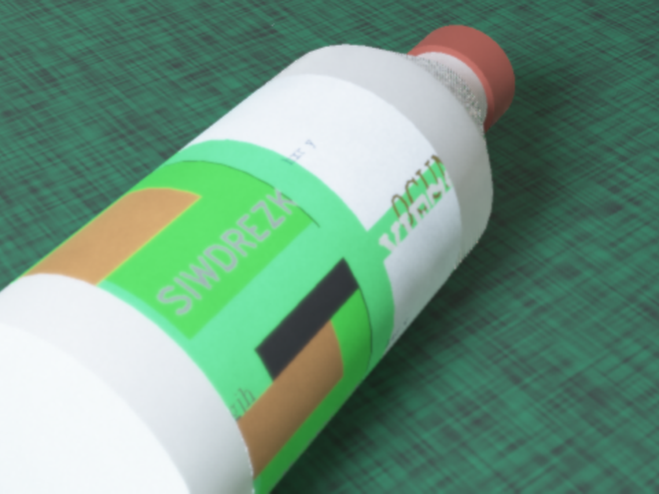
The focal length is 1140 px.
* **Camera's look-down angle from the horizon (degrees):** 40
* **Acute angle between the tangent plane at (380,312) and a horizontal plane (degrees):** 77
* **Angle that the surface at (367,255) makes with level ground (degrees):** 55
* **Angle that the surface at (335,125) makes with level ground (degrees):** 10
